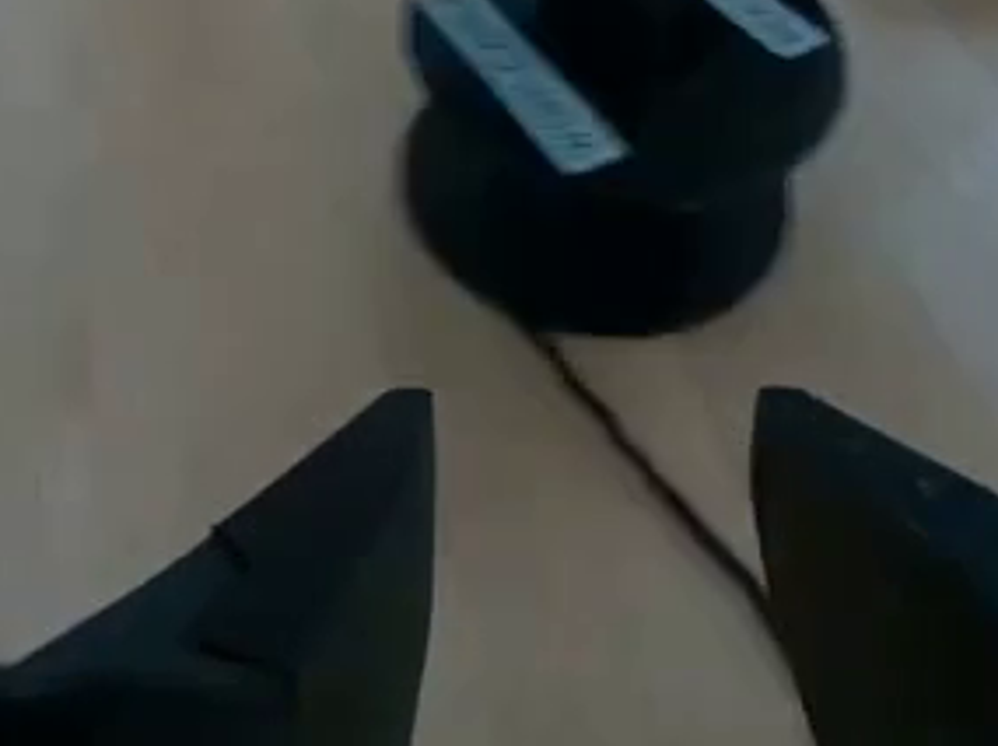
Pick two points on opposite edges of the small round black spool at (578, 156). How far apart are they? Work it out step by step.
Actual size ≈ 7.3 cm
Edge pixels: (411, 212), (843, 68)
Apparent size = sqrt((843 - 411)^2 + (212 - 68)^2) = 455 px
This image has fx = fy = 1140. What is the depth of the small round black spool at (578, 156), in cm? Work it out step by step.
Distance from the camera = focal length * actual size / apparent size = 1140 * 7.3 / 455 = 18.3 cm
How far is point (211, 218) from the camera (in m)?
0.187
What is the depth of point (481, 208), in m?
0.183
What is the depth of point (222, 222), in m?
0.187
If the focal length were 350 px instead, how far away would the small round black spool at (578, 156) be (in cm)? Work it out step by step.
Distance from the camera = focal length * actual size / apparent size = 350 * 7.3 / 455 = 5.6 cm
